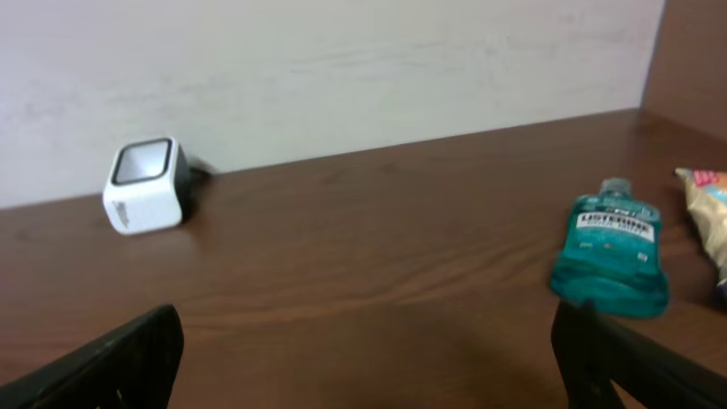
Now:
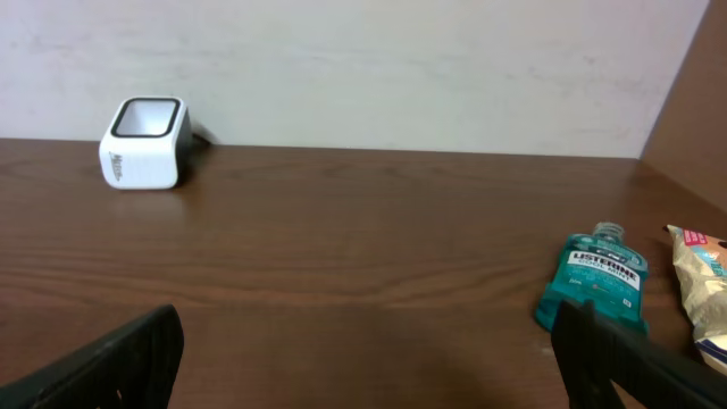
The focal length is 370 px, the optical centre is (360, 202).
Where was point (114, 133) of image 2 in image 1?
[114, 182]
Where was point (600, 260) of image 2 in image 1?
[609, 218]
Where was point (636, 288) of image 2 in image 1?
[651, 239]
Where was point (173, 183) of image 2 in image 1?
[178, 219]
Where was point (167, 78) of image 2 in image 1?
[156, 120]
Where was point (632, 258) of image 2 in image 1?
[642, 210]
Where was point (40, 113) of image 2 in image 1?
[46, 175]
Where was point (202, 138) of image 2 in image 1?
[201, 170]
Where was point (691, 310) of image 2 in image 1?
[714, 252]
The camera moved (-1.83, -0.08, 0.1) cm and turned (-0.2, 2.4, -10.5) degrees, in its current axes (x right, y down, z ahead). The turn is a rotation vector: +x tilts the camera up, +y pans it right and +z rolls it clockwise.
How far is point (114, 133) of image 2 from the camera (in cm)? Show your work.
Same point in image 1: (114, 182)
Lens distortion: small
Without the rotation = (114, 182) rotated by (0.2, -2.4, 10.5) degrees = (99, 133)
Parallax in x = 99 - 114 = -15 px
Pixels from centre = 99 - 360 = -261 px
Depth = (focal length * move right - pixels from centre * move ahead) / parallax = (370 * (-1.83) - (-261) * 0.1) / (-15) = (-677.1 - (-26.1)) / (-15) = -651 / (-15) = 43.4 cm
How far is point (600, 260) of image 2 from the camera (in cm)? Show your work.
Same point in image 1: (609, 218)
Lens distortion: small
Without the rotation = (609, 218) rotated by (0.2, -2.4, 10.5) degrees = (580, 259)
Parallax in x = 580 - 600 = -20 px
Pixels from centre = 580 - 360 = 220 px
Depth = (focal length * move right - pixels from centre * move ahead) / parallax = (370 * (-1.83) - 220 * 0.1) / (-20) = (-677.1 - 22) / (-20) = -699.1 / (-20) = 35.0 cm
